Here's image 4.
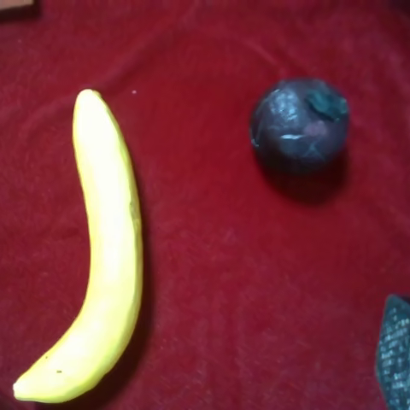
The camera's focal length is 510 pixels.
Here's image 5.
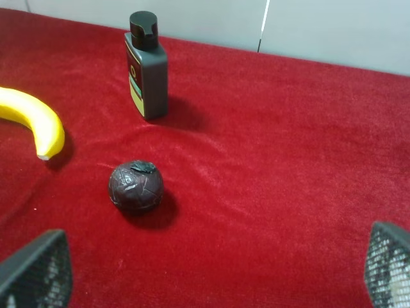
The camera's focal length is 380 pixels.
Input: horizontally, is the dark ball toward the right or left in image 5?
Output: left
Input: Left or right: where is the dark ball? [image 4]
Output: right
